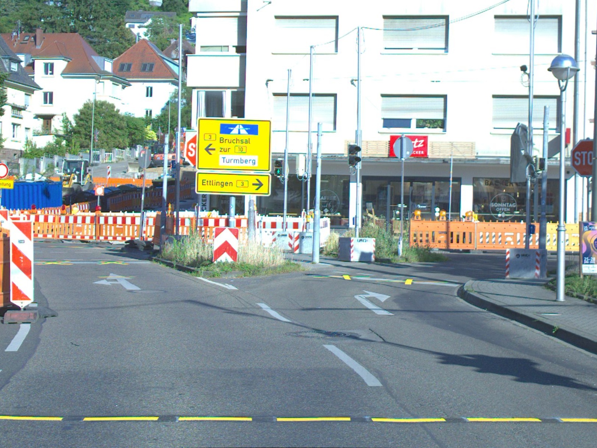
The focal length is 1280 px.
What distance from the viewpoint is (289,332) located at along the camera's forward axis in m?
15.4

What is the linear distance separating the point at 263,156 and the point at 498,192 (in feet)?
82.8

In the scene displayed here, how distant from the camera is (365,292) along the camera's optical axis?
22.2m

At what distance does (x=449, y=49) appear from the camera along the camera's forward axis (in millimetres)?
48743

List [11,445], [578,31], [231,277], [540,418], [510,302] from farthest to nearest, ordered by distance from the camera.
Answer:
1. [578,31]
2. [231,277]
3. [510,302]
4. [540,418]
5. [11,445]

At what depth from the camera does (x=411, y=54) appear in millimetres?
48750

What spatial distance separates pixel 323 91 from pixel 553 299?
30128 millimetres

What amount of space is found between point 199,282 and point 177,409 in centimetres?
1494

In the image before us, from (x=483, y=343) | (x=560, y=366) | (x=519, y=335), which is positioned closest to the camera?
(x=560, y=366)

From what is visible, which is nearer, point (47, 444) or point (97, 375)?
point (47, 444)

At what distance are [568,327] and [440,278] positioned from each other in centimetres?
1173

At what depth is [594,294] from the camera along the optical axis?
20227mm

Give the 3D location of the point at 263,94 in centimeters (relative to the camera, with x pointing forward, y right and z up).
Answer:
(4975, -137, 501)

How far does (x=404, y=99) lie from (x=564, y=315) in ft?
105

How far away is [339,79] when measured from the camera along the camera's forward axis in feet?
162

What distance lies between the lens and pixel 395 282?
83.9 feet

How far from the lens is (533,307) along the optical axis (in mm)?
18574

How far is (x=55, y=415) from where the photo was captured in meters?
9.17

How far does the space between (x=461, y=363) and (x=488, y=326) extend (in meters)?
4.40

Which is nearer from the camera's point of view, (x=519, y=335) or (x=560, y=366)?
(x=560, y=366)

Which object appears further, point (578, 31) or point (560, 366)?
point (578, 31)

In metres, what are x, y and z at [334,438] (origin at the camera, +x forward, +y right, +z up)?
(8.45, 0.24, -1.41)

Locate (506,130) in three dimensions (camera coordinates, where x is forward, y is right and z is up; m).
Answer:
(48.37, 7.85, 3.51)
